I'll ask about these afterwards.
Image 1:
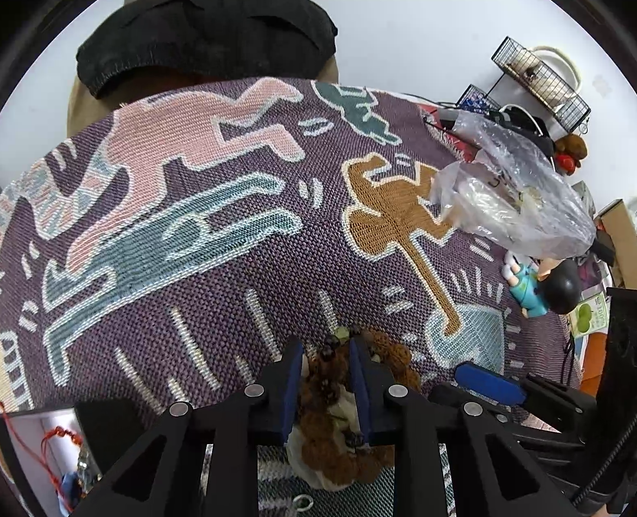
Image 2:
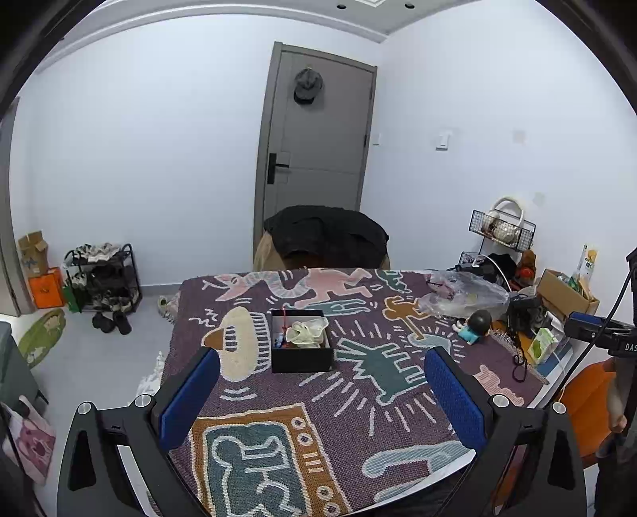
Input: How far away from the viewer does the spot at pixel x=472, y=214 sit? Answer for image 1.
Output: 20.6 cm
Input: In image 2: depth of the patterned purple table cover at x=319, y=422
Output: 32.0 cm
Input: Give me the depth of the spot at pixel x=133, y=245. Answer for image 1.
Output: 14.2 cm
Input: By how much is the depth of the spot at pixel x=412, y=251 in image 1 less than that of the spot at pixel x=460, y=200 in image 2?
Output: 87.4 cm
